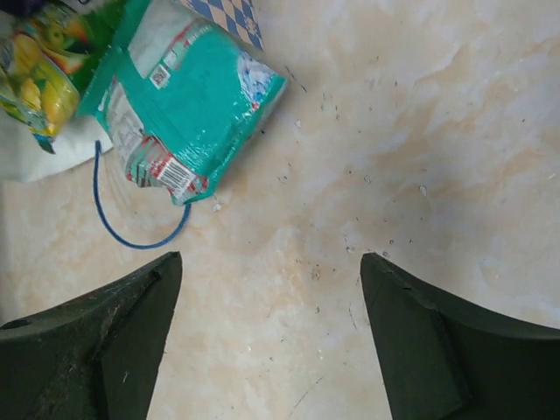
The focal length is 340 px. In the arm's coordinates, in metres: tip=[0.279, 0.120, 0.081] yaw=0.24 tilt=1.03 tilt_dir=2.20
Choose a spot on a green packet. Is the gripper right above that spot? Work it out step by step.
Green packet: pixel (51, 54)
Spot straight below the gripper: (329, 250)
Offset right in the picture ≈ -0.216 m
Offset up in the picture ≈ 0.150 m
Picture right, in the arm's axes = (cos(yaw), sin(yaw)) = (cos(0.24), sin(0.24)) = (0.971, 0.238)
Picture up, in the arm's axes = (-sin(yaw), cos(yaw)) = (-0.238, 0.971)
Move = offset right * picture right + offset up * picture up = -0.216 * (0.971, 0.238) + 0.150 * (-0.238, 0.971) = (-0.245, 0.094) m
Target = tip + move = (0.279, 0.120) + (-0.245, 0.094) = (0.034, 0.214) m
Length of the move = sqrt((-0.245)^2 + 0.094^2) = 0.262 m
Lined up (within 0.02 m)? 0.262 >= 0.02, so no
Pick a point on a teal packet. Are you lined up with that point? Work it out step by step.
Teal packet: pixel (178, 95)
Spot straight below the gripper: (329, 250)
Offset right in the picture ≈ -0.077 m
Offset up in the picture ≈ 0.092 m
Picture right, in the arm's axes = (cos(yaw), sin(yaw)) = (cos(0.24), sin(0.24)) = (0.971, 0.238)
Picture up, in the arm's axes = (-sin(yaw), cos(yaw)) = (-0.238, 0.971)
Move = offset right * picture right + offset up * picture up = -0.077 * (0.971, 0.238) + 0.092 * (-0.238, 0.971) = (-0.097, 0.071) m
Target = tip + move = (0.279, 0.120) + (-0.097, 0.071) = (0.182, 0.191) m
Length of the move = sqrt((-0.097)^2 + 0.071^2) = 0.120 m
Lined up (within 0.02 m)? 0.120 >= 0.02, so no
